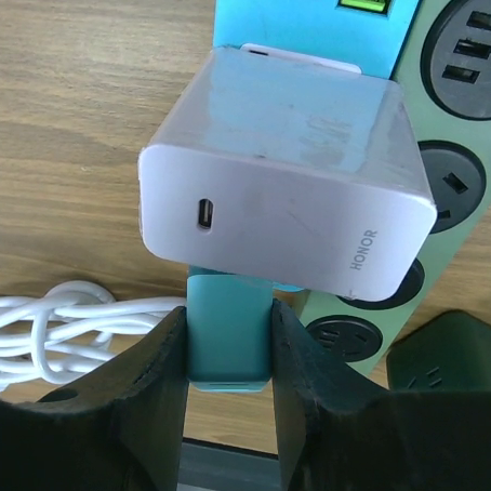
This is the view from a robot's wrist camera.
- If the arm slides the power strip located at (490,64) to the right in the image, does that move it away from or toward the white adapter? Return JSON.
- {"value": "away from"}
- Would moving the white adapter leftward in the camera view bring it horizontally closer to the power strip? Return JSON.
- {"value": "no"}
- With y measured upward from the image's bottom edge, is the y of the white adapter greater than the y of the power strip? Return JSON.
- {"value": "no"}
